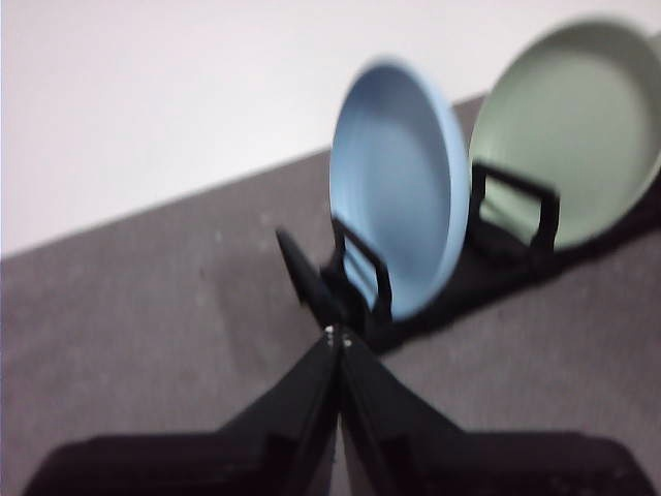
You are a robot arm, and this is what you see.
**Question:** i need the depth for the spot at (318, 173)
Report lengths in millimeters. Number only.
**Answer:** 710

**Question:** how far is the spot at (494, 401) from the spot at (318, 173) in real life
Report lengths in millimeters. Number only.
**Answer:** 476

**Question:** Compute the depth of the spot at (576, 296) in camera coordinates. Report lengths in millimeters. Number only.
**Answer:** 368

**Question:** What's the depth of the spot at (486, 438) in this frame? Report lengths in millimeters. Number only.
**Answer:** 57

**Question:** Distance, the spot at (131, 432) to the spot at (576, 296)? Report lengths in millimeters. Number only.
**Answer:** 354

